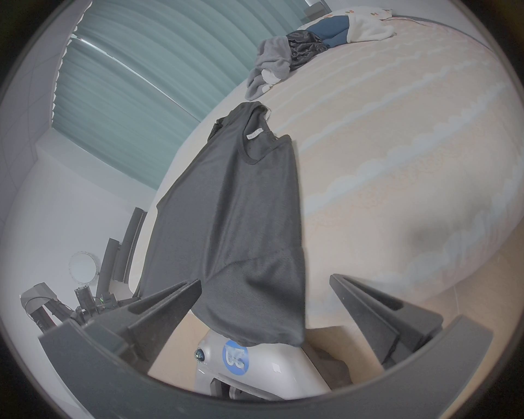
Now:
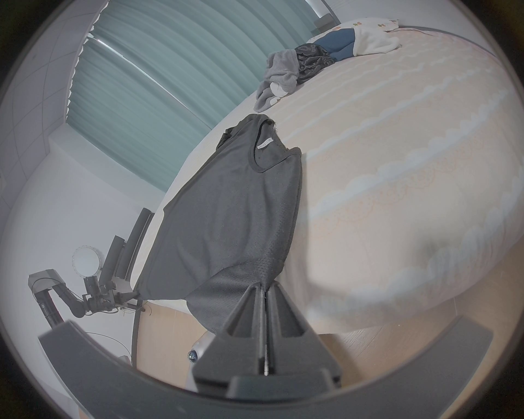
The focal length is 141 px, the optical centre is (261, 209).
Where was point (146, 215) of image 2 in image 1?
[138, 214]
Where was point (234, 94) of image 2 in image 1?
[223, 85]
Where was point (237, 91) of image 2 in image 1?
[226, 82]
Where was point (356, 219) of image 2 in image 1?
[369, 205]
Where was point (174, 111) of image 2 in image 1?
[161, 106]
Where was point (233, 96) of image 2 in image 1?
[222, 88]
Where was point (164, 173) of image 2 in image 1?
[155, 170]
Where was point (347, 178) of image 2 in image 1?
[355, 163]
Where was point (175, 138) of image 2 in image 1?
[163, 133]
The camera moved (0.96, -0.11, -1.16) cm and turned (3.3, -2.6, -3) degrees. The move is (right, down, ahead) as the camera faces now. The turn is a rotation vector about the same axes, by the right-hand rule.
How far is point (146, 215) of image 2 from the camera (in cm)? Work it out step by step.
In image 1: (138, 214)
Lens distortion: too large to triangulate
Estimated depth ≈ 191.8 cm
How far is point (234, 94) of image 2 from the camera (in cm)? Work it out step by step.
In image 1: (223, 85)
Lens distortion: too large to triangulate
Estimated depth ≈ 124.0 cm
